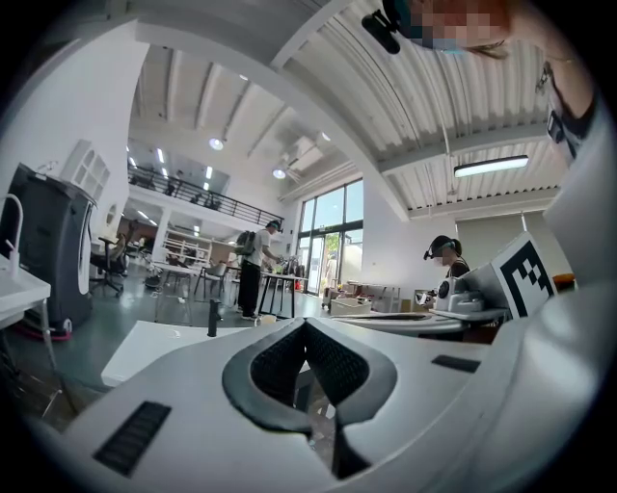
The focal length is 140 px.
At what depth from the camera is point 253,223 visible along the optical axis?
21.809 ft

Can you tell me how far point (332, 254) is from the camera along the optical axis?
17.545ft

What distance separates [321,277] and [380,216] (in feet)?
9.960

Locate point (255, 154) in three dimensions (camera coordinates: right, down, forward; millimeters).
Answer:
(-2358, -4302, 6137)

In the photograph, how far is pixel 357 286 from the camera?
367.3cm

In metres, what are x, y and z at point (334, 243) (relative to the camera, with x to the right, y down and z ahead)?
(1.079, -0.041, 5.417)

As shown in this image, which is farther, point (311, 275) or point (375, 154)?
point (311, 275)

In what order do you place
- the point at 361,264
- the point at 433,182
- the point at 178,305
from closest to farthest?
1. the point at 178,305
2. the point at 433,182
3. the point at 361,264

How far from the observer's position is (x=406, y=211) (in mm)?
3030

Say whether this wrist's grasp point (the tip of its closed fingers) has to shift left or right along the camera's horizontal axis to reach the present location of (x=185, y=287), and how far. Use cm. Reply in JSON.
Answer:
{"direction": "left", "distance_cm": 285.6}

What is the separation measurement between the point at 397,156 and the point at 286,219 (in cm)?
619.0

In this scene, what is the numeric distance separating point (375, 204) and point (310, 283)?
12.427 feet

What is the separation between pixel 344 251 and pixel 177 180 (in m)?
7.388

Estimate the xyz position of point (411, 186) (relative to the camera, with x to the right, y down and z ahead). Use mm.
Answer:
(2077, -1141, 2385)

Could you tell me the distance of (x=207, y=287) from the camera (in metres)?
3.443

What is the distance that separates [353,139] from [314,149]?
12.989 feet

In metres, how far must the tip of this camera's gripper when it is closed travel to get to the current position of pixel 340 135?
1.869

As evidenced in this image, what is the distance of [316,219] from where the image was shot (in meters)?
6.437

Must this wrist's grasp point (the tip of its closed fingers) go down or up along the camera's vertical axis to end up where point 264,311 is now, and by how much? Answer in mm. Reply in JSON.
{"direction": "down", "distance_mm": 1174}

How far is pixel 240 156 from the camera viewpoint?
616.0 cm

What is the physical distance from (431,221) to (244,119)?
277.05 inches

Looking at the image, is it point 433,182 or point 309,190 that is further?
point 309,190

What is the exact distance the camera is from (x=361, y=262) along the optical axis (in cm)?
441.2

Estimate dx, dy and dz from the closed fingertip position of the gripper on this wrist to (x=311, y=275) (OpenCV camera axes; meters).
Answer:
(0.257, 1.242, 5.740)

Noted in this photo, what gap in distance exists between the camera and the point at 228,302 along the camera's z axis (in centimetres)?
264.5

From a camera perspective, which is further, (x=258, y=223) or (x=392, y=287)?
(x=258, y=223)

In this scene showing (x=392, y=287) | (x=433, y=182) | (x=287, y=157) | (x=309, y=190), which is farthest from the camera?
(x=309, y=190)
